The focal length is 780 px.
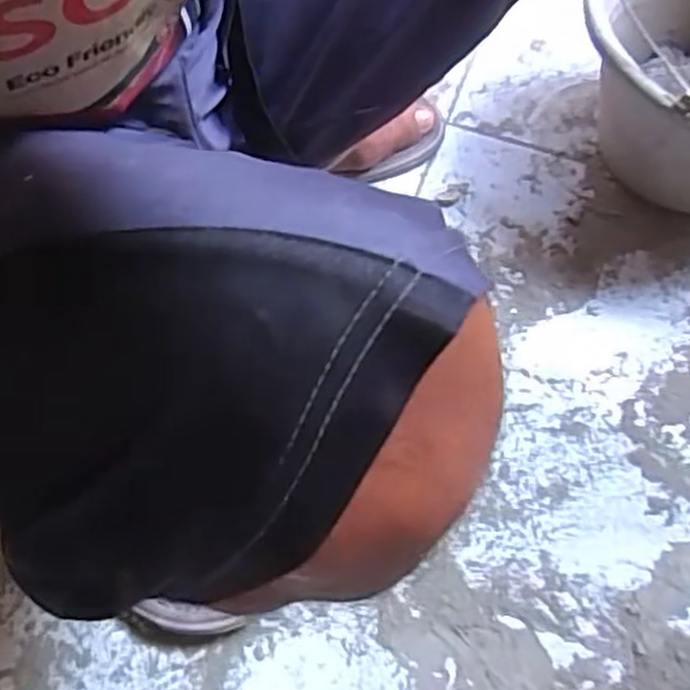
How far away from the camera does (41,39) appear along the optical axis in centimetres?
26.8

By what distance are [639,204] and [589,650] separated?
1.196 ft

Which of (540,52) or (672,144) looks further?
(540,52)

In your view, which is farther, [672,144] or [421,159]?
[421,159]

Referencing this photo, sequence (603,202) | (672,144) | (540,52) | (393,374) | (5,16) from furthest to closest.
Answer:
1. (540,52)
2. (603,202)
3. (672,144)
4. (5,16)
5. (393,374)

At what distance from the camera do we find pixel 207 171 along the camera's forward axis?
212mm

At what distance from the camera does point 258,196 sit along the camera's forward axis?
0.648 feet

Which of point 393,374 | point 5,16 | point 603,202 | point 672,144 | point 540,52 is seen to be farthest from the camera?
point 540,52

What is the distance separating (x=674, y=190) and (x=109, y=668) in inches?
22.56

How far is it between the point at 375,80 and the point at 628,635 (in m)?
0.404

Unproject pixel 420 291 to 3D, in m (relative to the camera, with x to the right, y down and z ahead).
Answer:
(0.017, -0.013, 0.183)

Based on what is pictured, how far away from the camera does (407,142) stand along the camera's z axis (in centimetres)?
69.7

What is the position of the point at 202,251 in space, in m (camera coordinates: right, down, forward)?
(-0.035, -0.024, 0.189)

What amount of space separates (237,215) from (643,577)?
1.579ft

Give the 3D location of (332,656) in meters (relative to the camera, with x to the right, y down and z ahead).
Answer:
(-0.010, 0.210, 0.548)

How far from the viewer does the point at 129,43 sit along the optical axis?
0.308 metres

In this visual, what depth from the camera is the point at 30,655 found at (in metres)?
0.545

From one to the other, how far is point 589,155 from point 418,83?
0.304 meters

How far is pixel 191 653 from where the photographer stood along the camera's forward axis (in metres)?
0.545

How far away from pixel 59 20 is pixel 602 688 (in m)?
0.510

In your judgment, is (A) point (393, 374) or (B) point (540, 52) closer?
(A) point (393, 374)

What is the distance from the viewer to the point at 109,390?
19.6 centimetres

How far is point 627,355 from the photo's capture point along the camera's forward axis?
0.634 metres
